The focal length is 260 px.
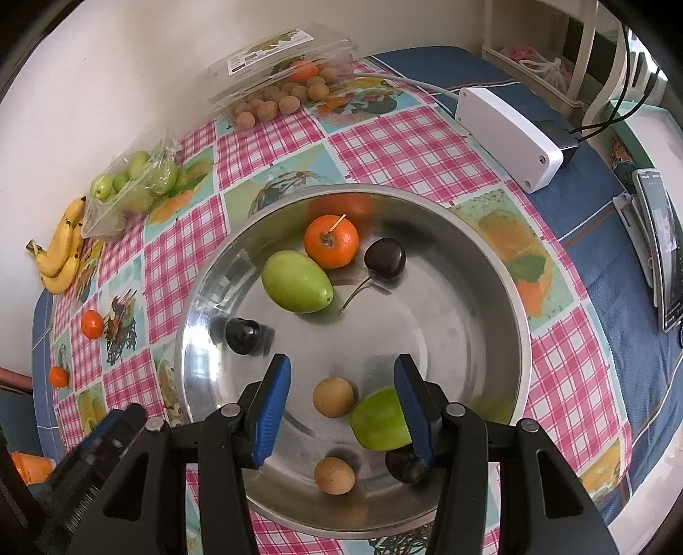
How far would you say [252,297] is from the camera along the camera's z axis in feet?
0.64

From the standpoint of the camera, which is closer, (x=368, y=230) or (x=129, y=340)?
(x=368, y=230)

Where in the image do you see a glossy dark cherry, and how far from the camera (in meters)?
[385,258], 0.167 meters

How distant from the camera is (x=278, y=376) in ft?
0.32

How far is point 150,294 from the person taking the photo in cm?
22.8

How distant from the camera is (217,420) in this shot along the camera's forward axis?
0.222 ft

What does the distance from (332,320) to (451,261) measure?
3.58 inches

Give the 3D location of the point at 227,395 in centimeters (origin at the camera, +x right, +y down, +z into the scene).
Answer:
(-8.6, 7.8, 17.5)

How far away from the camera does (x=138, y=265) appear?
24.6 centimetres

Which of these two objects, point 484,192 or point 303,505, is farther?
point 484,192

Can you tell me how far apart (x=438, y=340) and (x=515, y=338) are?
0.05 metres

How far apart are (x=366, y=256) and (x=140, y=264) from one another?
267mm

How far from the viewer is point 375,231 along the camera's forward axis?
0.18m

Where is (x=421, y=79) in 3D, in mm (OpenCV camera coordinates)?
(108, -285, 250)

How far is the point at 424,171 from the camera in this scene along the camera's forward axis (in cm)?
20.2

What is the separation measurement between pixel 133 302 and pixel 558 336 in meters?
0.41

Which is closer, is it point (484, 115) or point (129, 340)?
point (484, 115)

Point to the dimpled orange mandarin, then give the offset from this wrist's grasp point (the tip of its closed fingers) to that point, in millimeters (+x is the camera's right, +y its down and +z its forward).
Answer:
(331, 241), offset (-7, -69, 36)

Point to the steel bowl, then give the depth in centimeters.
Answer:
[483, 273], 14.4 centimeters

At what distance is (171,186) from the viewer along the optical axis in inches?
10.50
